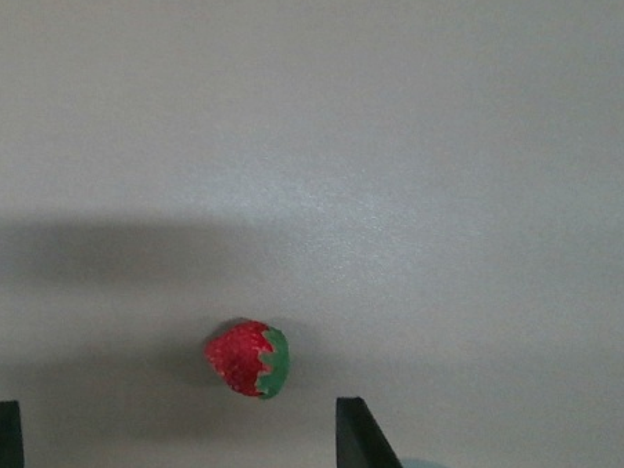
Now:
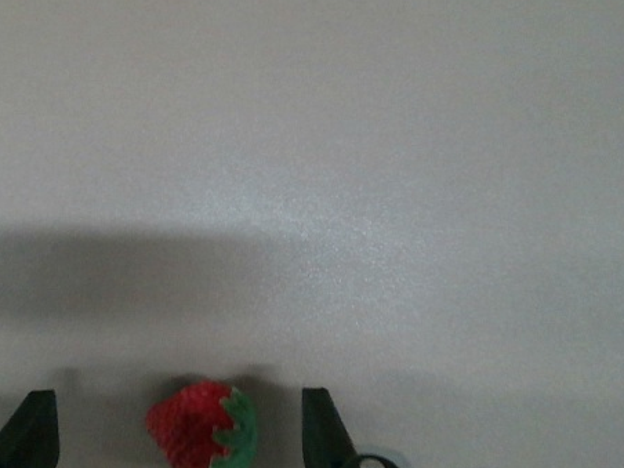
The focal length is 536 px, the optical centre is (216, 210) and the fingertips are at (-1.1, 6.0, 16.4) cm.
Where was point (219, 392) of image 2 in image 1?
[260, 327]
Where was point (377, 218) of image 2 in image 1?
[377, 193]
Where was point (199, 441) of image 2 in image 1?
[248, 362]
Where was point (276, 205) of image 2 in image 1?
[298, 185]
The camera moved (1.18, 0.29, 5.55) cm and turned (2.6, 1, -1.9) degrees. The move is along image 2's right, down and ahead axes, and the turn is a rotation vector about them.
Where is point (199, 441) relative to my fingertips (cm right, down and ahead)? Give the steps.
In image 1: (248, 362)
Lens distortion: small
Without the rotation = (248, 362) rotated by (-2.6, -1, 1.9) degrees = (233, 389)
Shift in y = 389 - 441 = -52 px
Pixels from centre = 389 - 210 = 179 px
Depth = (focal length · move down - pixels from centre · move ahead) / shift = (536 · 0.29 - 179 · 5.55) / (-52) = (155.44 - 993.45) / (-52) = -838.01 / (-52) = 16.1 cm
Right of the camera = (x - centre x) · depth / focal length = (199 - 216) · 16.1 / 536 = -0.5 cm
Down from the camera = (y - centre y) · depth / focal length = (441 - 210) · 16.1 / 536 = 6.9 cm
From the fingertips = (right, down, depth) - fingertips = (-0.5, 6.9, 16.1) - (-1.1, 6.0, 16.4) = (0.6, 0.9, -0.3) cm
Between the fingers? yes
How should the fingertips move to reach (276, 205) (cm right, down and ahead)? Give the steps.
In image 1: (298, 185)
Lens distortion: small, but the shift is too small to rely on once the turn is undone
Depth ≈ 19.5 cm
Right of the camera = (x - centre x) · depth / focal length = (276 - 216) · 19.5 / 536 = 2.2 cm
Down from the camera = (y - centre y) · depth / focal length = (205 - 210) · 19.5 / 536 = -0.2 cm
From the fingertips = (right, down, depth) - fingertips = (2.2, -0.2, 19.5) - (-1.1, 6.0, 16.4) = (3.3, -6.2, 3.1) cm
Between the fingers? no
